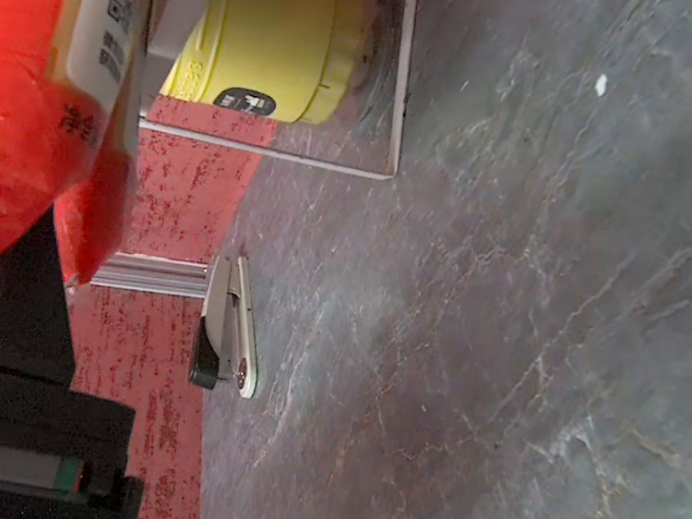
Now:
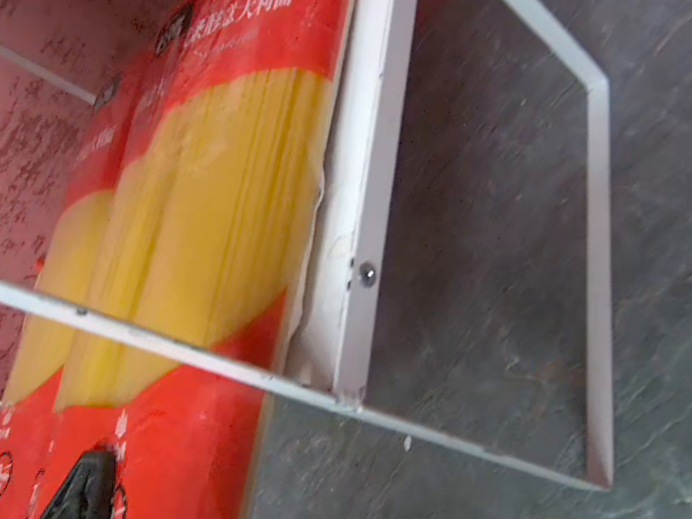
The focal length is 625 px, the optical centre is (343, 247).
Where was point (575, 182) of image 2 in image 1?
out of view
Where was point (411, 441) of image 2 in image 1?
[606, 81]
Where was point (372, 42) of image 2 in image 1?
out of view
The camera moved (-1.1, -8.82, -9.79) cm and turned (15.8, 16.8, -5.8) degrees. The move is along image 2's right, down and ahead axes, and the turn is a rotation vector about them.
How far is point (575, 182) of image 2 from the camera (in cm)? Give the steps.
Same point in image 1: out of view, so can't triangulate
Estimated depth ≈ 34.0 cm
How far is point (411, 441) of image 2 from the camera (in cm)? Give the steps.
Same point in image 1: (606, 81)
Lens distortion: small, but non-square pixels can throw off triangulation
Estimated depth ≈ 36.3 cm
